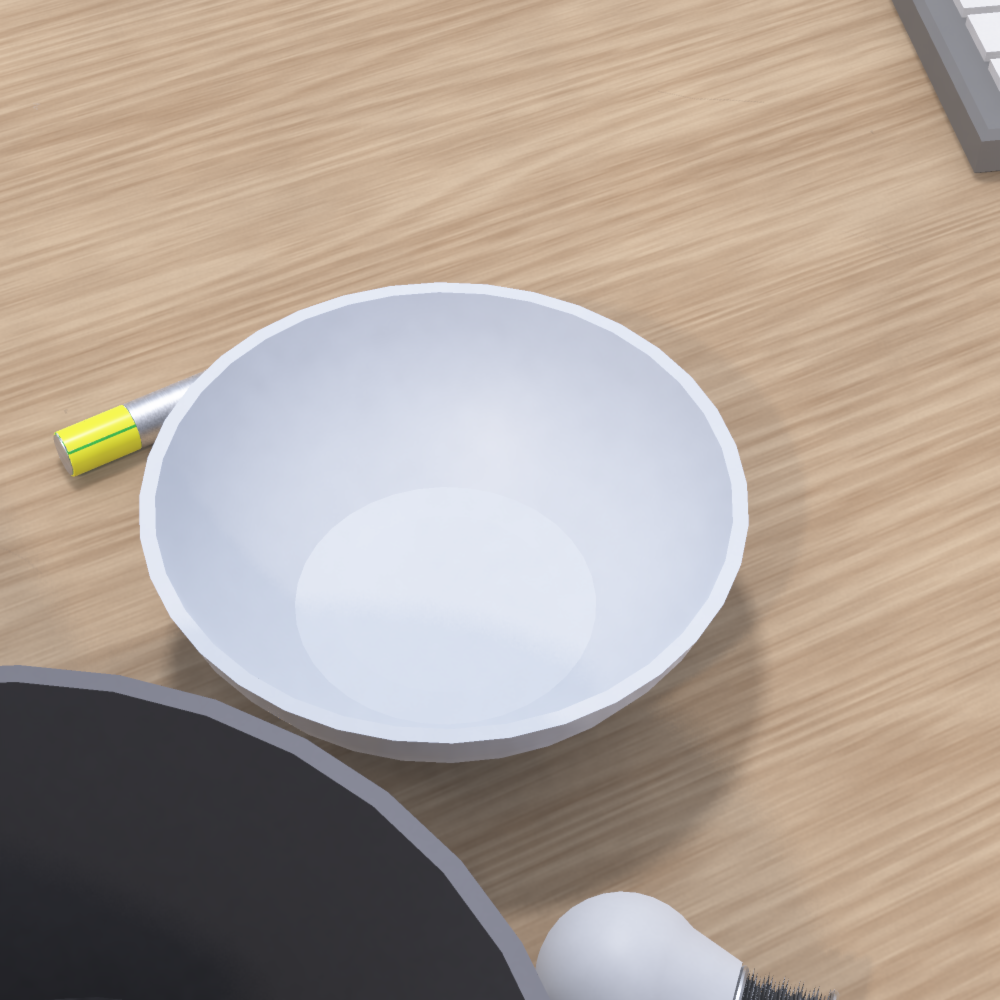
- What is the depth value of the spot at (201,723)? (Unit: inches)
- The camera's distance to the spot at (201,723) comes out to 11.5 in.
- What's the distance from my viewpoint to the bowl at pixel (443,519)? (Unit: inches)
- The bowl at pixel (443,519) lies at roughly 17.1 in from the camera.
- Depth of the spot at (74,70) from the viewer? (Unit: inches)
- The image puts the spot at (74,70) at a depth of 21.3 in.
- How far from the camera would you say the spot at (484,641) is? (Unit: inches)
- In this image, the depth of the spot at (484,641) is roughly 16.3 in.
- Range to the spot at (499,940)? (Unit: inches)
- The camera sees the spot at (499,940) at a depth of 10.6 in.
- For this image, determine the depth of the spot at (439,878). (Unit: inches)
- The range from the camera to the spot at (439,878) is 10.9 in.
- Next, the distance between the spot at (391,373) and the bowl at pixel (443,519). (Unit: inches)
- Measured in 3D, the distance from the spot at (391,373) to the bowl at pixel (443,519) is 1.3 in.
- How far is the spot at (391,373) from where the picture was taken? (Unit: inches)
- Measured from the camera, the spot at (391,373) is 17.3 in away.
